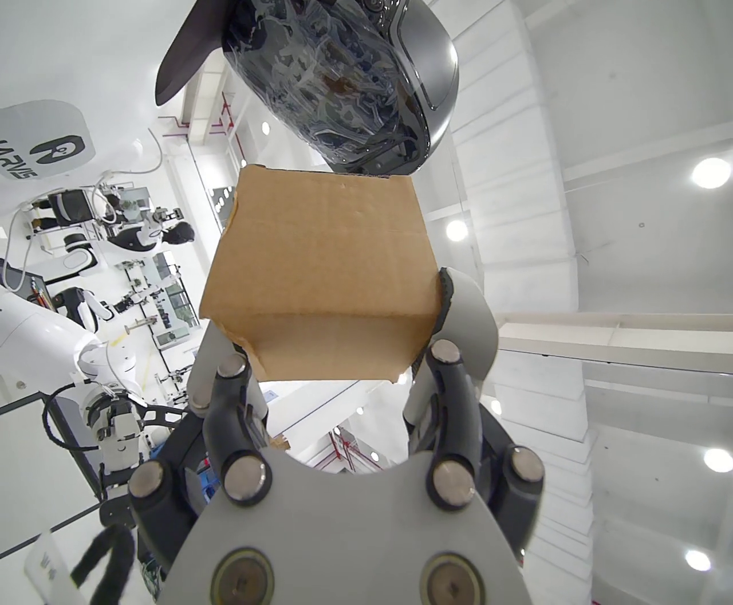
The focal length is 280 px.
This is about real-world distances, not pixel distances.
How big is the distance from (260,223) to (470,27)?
438.7 centimetres

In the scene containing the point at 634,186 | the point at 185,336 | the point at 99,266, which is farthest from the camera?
the point at 185,336

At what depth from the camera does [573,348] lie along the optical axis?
273.9 cm

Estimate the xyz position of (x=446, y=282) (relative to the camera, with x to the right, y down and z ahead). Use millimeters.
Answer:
(30, -3, 96)

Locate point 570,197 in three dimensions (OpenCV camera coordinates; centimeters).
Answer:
(254.2, -111.0, 320.1)

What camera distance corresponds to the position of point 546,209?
3.274 m

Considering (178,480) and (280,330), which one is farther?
(280,330)

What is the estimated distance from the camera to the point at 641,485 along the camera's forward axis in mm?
2941

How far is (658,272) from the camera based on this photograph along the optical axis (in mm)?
2760

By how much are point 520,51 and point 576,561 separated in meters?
6.755

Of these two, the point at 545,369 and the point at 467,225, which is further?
the point at 467,225

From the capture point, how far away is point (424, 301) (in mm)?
94

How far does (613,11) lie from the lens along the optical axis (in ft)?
7.413

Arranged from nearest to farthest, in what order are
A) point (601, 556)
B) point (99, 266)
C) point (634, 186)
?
1. point (99, 266)
2. point (634, 186)
3. point (601, 556)

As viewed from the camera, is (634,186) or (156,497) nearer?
(156,497)

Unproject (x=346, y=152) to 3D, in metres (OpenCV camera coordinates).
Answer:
(-0.015, -0.149, 0.296)

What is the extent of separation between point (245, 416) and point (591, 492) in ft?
17.347

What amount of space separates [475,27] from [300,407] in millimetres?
6006

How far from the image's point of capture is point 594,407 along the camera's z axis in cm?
311.3

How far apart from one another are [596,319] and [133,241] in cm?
447.7

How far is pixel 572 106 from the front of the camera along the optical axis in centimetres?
286.1

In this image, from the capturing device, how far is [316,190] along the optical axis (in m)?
0.119

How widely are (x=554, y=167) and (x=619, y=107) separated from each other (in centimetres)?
81.1
